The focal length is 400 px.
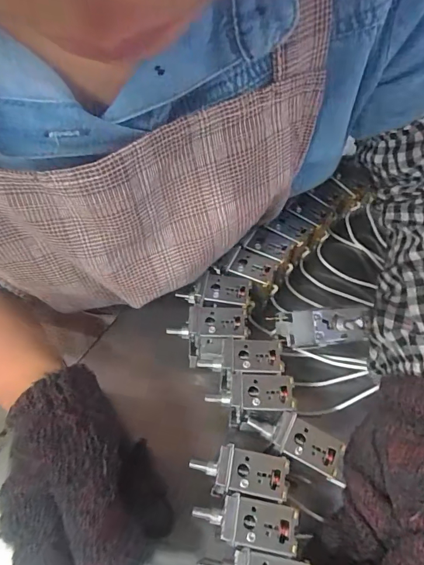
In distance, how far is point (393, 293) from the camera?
0.273 metres

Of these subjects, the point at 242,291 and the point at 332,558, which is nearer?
the point at 332,558

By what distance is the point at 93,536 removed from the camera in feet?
0.578

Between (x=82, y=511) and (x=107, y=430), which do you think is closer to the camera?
(x=82, y=511)

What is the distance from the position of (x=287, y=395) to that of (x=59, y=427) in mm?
130

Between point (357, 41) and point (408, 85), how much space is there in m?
0.045

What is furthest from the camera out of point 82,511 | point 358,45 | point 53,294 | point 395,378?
point 53,294

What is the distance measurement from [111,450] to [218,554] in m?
0.108

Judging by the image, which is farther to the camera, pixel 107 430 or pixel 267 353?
pixel 267 353

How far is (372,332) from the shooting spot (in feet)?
0.848

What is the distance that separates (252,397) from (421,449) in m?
0.089

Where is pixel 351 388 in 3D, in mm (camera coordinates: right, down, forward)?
(101, 77, 291)

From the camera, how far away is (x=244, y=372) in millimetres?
245

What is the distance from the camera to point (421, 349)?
23.0 centimetres

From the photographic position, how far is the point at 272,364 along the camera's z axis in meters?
0.250

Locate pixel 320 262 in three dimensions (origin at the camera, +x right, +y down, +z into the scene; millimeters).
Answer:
(94, -17, 353)

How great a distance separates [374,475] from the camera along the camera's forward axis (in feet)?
0.707

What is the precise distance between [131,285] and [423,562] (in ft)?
0.626

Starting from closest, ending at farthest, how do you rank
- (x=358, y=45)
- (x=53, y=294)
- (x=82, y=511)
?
(x=82, y=511) < (x=358, y=45) < (x=53, y=294)

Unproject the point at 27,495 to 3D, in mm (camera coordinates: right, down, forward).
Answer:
(-89, 103, 185)

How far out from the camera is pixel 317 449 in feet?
0.731

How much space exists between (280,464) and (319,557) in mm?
54

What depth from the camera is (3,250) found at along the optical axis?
0.729ft
